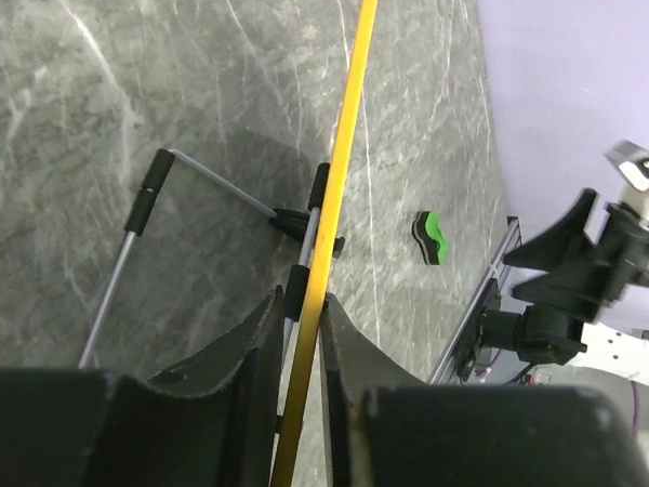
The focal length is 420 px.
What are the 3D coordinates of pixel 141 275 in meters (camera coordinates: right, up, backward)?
(-0.110, -0.019, -0.252)

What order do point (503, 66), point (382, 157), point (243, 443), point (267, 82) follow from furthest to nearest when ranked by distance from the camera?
1. point (503, 66)
2. point (382, 157)
3. point (267, 82)
4. point (243, 443)

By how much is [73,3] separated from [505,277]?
794 mm

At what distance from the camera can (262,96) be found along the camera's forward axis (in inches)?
12.70

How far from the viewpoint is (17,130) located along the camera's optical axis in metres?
0.20

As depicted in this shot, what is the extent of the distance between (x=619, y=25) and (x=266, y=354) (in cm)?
77.4

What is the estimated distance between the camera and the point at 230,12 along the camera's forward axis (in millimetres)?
296

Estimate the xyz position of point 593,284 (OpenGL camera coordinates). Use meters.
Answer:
(0.255, -0.039, -0.401)

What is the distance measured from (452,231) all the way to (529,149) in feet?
1.00

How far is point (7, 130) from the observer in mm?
197

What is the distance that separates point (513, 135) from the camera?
79.2 cm

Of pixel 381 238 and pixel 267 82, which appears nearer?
pixel 267 82

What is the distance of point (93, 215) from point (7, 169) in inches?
1.76

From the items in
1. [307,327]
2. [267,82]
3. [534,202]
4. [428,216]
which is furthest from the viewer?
[534,202]

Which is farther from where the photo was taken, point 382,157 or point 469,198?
point 469,198

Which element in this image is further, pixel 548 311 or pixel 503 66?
pixel 503 66

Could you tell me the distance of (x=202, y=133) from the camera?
282 millimetres

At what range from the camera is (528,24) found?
68.7 centimetres

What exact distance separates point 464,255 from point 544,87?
331 mm

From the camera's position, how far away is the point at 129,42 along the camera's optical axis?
24.1 cm

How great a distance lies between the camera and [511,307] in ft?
2.77

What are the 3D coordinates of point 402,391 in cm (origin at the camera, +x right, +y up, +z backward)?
(0.7, -1.2, -3.5)

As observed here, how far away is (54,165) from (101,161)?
0.078 ft
